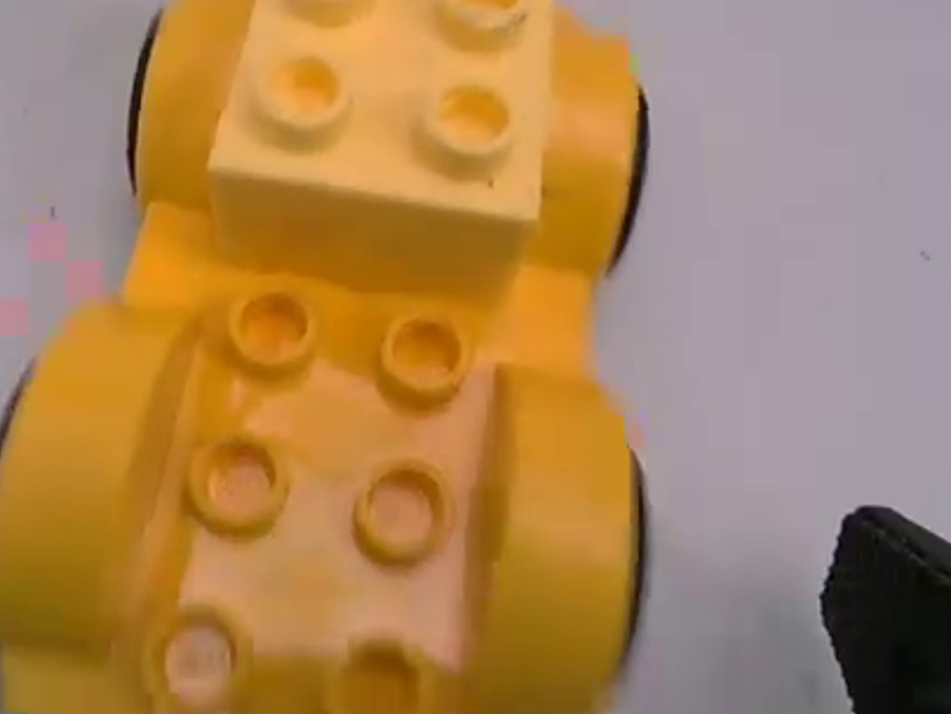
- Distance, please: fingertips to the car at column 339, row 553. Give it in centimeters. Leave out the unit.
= 1.2
